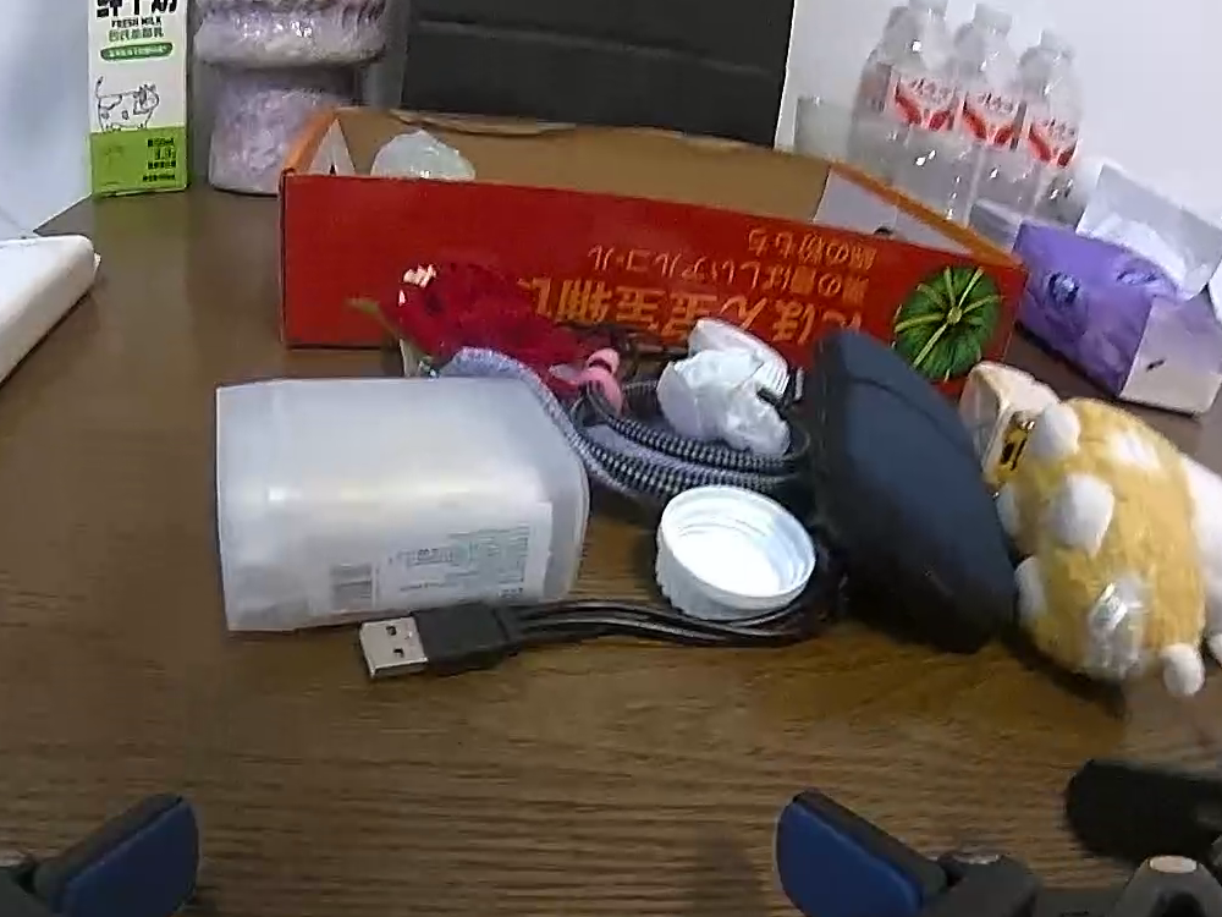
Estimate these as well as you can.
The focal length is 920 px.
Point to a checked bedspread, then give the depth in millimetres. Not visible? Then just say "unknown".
unknown
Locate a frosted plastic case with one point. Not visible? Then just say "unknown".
column 395, row 500
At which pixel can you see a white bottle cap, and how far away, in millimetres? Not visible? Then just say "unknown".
column 735, row 539, 226 millimeters
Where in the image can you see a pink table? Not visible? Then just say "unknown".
unknown
